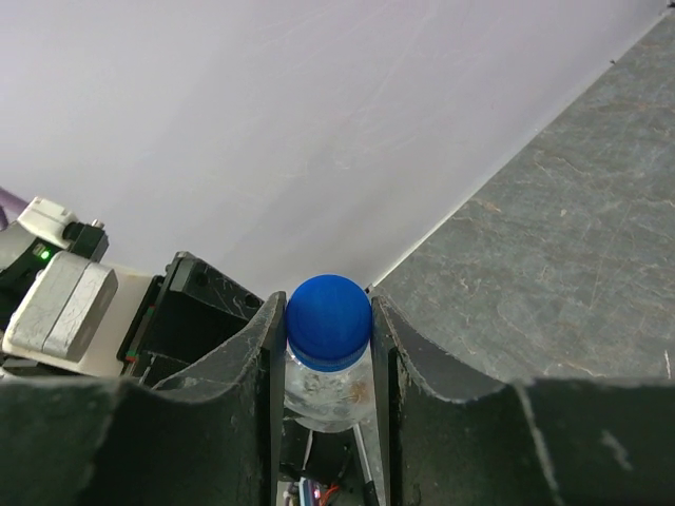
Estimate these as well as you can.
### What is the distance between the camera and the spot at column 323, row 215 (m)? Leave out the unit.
0.703

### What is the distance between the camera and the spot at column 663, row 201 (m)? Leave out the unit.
0.414

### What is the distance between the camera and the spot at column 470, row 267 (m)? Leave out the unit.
0.565

